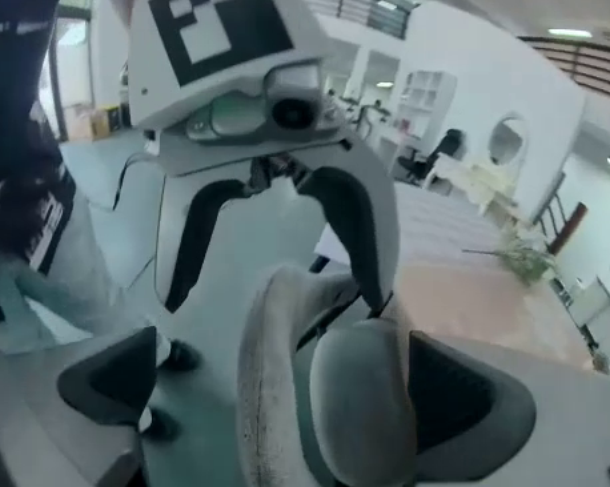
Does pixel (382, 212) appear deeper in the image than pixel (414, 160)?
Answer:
No.
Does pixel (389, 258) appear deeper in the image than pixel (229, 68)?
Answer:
Yes.
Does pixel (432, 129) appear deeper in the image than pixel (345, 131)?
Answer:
Yes.
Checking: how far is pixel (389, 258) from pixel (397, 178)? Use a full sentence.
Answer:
Pixel (397, 178) lies at a distance from pixel (389, 258) of about 138.8in.
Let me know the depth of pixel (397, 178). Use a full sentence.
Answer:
From where the picture was taken, pixel (397, 178) is about 124.7in away.
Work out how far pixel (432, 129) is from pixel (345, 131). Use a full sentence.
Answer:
Going straight from pixel (432, 129) to pixel (345, 131) covers 142.9in.
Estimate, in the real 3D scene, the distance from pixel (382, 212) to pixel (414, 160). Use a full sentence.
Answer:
distance from pixel (382, 212) to pixel (414, 160) is roughly 137.8in
